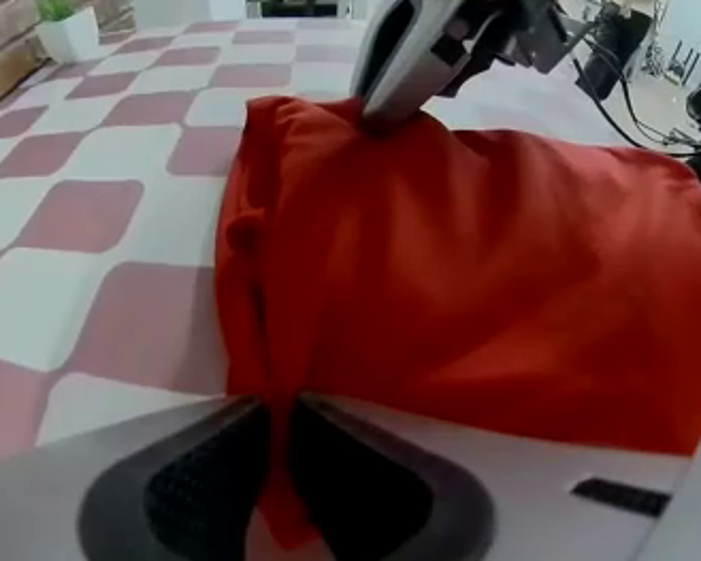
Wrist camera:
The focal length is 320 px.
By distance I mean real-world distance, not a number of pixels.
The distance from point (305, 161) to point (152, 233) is ten centimetres.
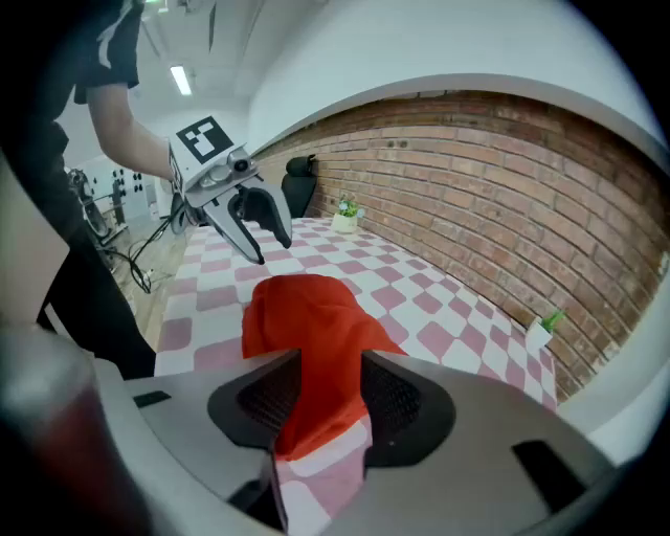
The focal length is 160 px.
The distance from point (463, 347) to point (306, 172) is one hundred twenty-six centimetres.
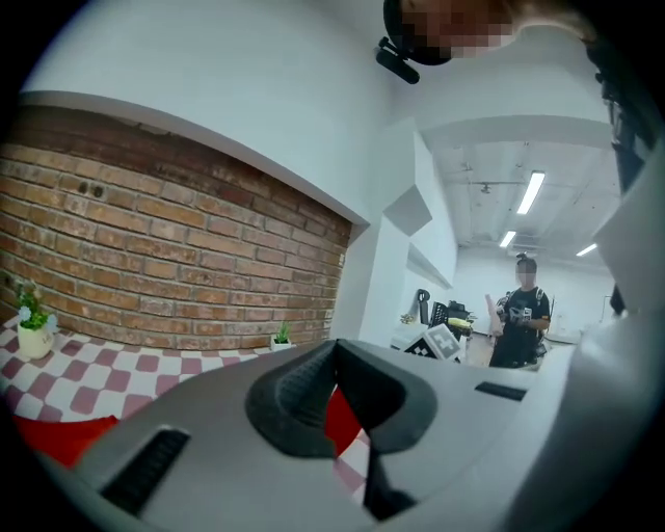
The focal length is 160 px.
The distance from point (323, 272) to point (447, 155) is two hundred fifty-one centimetres.
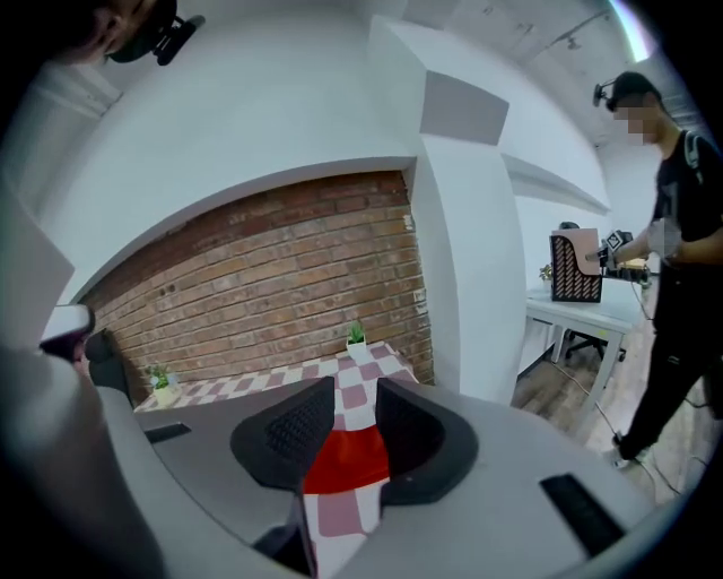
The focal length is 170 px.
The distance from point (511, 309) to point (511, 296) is five centimetres.
